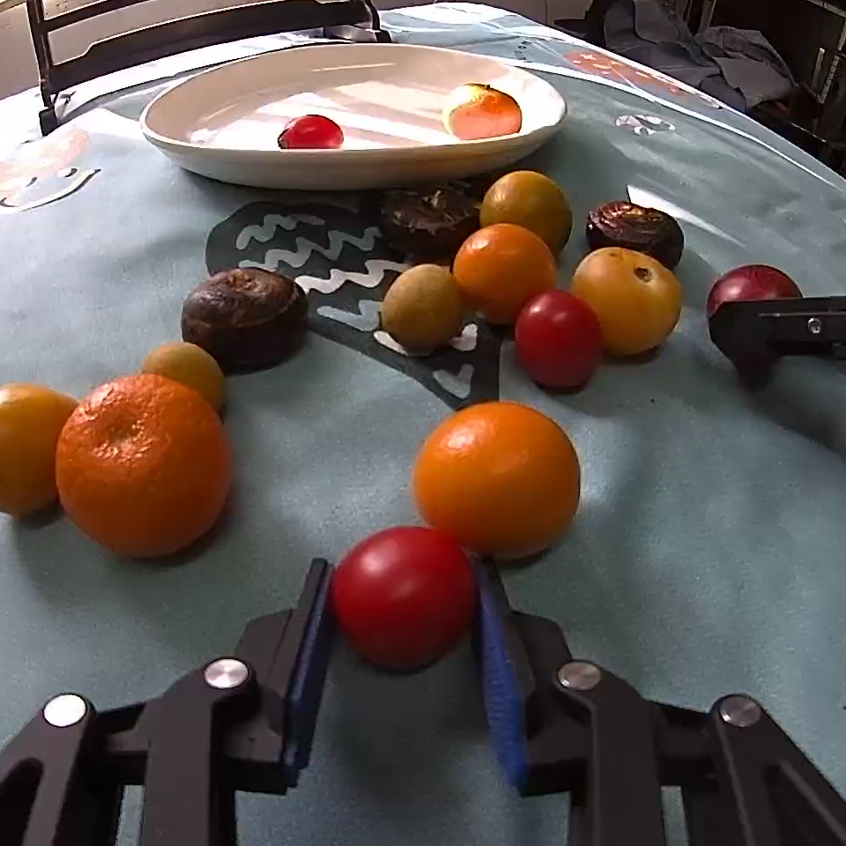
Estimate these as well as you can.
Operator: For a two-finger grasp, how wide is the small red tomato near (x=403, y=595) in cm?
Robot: It measures about 3.0 cm.
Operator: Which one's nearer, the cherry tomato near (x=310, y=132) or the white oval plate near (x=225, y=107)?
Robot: Pretty sure it's the cherry tomato.
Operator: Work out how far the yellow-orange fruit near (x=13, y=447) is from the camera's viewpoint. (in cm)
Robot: Estimated at 11.9 cm.
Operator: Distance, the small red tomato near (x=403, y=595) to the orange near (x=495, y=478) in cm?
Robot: ~3.1 cm
